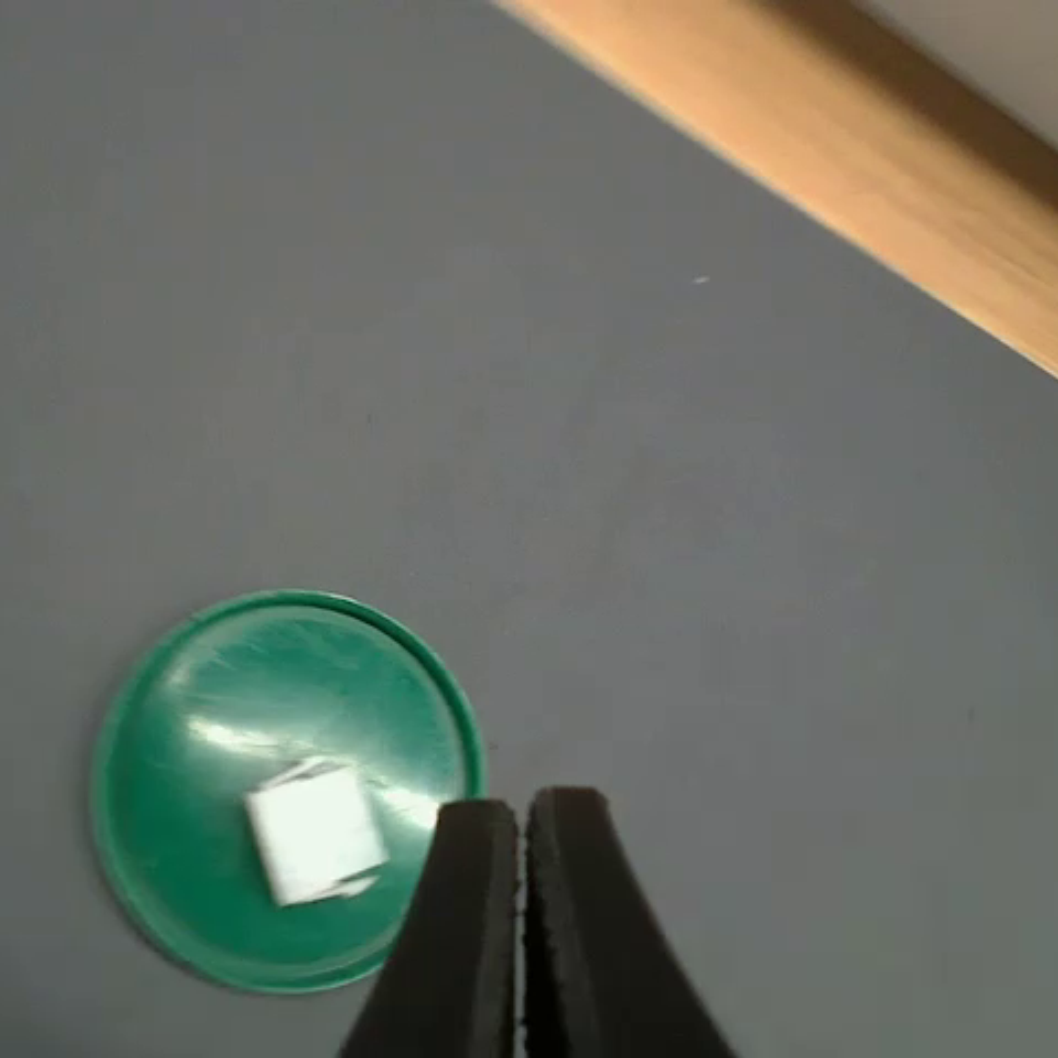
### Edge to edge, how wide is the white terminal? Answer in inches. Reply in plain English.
It's about 1.0 inches across.

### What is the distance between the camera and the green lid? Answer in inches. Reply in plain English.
Its depth is about 11.4 inches.

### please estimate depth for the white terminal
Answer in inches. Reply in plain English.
It's 11.6 inches away.

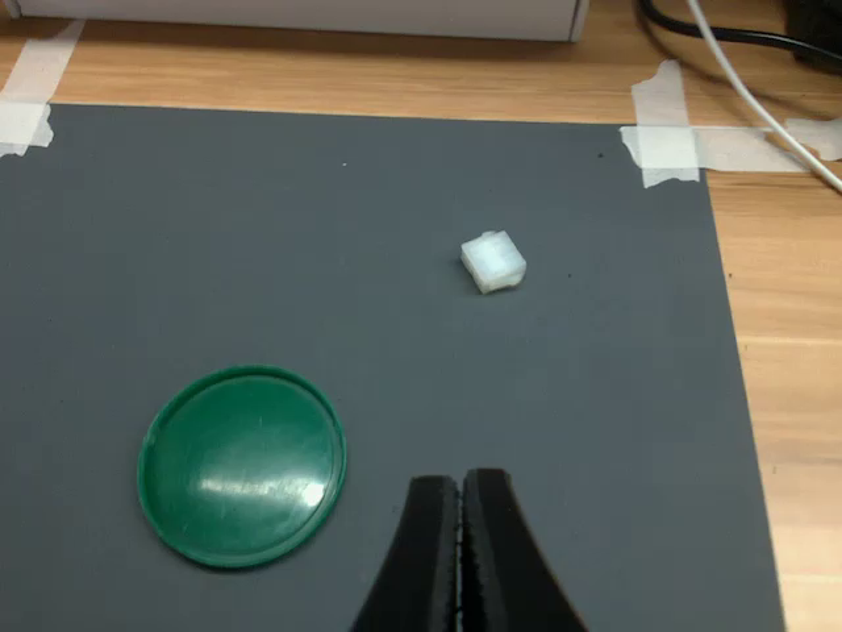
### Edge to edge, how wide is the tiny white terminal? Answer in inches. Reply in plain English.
It's about 1.0 inches across.

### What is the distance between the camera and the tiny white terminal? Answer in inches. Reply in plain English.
Its depth is about 15.1 inches.

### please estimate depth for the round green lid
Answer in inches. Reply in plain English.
It's 13.3 inches away.

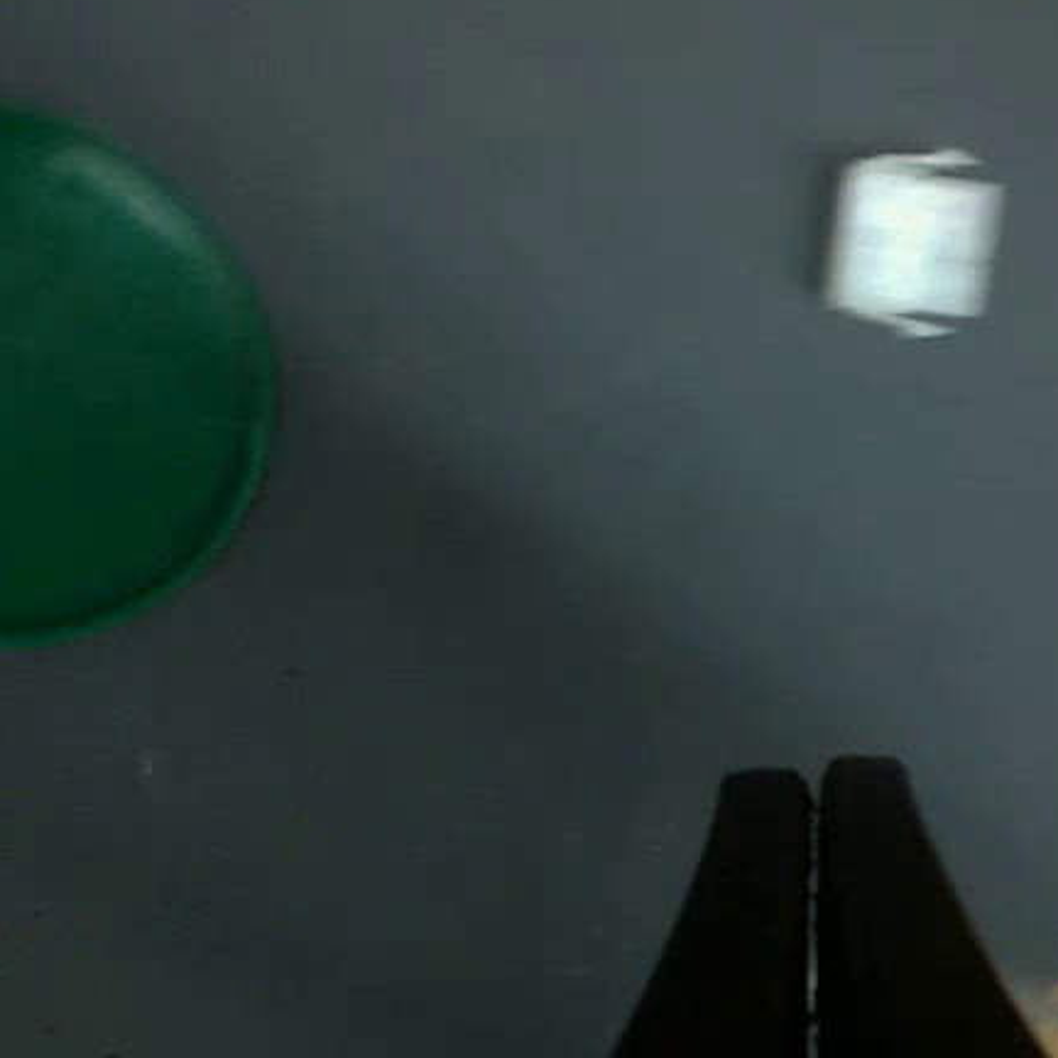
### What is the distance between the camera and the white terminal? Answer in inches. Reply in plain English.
Its depth is about 9.9 inches.

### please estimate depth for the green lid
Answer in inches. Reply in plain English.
It's 9.6 inches away.

